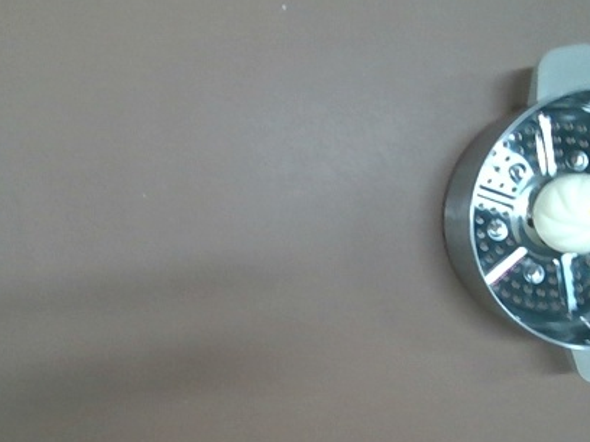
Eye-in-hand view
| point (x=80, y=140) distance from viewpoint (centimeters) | 55.8 |
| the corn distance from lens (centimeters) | corn not found |
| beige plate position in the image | not found |
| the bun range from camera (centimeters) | 54.1 |
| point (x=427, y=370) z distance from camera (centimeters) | 58.6 |
